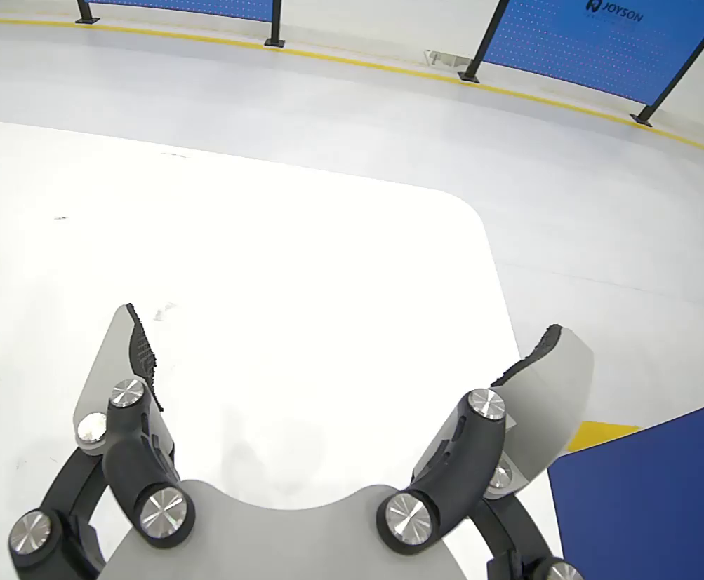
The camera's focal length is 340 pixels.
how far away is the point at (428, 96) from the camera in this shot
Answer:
219.2 cm
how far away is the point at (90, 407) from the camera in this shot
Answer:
7.7 cm
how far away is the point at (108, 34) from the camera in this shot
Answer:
190.1 cm
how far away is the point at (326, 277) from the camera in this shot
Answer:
31.3 cm
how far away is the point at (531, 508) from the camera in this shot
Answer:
23.6 cm
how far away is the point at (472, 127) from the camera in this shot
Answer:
206.0 cm
